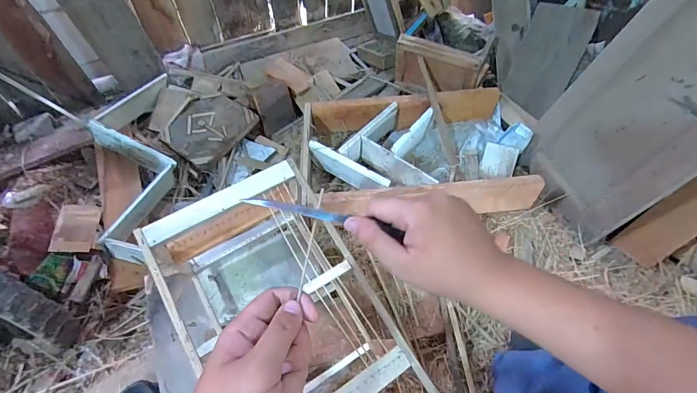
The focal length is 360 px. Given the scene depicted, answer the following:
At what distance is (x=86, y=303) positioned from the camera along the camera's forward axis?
0.900m

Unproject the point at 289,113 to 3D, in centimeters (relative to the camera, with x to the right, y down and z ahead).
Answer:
(-20.2, -28.3, 121.1)

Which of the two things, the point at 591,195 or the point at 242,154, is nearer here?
the point at 591,195

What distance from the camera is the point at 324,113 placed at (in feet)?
3.591

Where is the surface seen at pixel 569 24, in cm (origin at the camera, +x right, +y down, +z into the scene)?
(61.1, -47.4, 98.1)

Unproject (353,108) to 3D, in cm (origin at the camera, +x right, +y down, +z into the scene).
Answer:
(1.6, -27.2, 109.8)

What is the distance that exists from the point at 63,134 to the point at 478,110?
50.65 inches

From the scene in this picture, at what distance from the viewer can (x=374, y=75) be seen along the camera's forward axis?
49.42 inches

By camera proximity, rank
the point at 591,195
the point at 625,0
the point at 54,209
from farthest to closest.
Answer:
the point at 625,0 → the point at 54,209 → the point at 591,195

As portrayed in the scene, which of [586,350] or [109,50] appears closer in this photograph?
[586,350]

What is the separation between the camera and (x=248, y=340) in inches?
10.34

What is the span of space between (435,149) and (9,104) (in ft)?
4.347

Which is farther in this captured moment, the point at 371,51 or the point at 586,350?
the point at 371,51

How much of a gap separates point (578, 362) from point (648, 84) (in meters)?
0.759

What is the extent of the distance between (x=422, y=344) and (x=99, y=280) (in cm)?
83.6

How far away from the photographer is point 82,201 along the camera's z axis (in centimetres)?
100.9

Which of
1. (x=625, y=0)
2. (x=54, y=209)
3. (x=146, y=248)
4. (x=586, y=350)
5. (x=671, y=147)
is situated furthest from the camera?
(x=625, y=0)

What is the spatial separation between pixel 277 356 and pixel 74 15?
1.275 metres

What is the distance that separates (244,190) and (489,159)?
766mm

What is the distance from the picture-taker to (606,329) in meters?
0.250

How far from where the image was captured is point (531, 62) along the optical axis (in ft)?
3.561

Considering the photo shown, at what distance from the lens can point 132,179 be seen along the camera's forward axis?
104.3cm

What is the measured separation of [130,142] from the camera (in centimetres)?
101.2
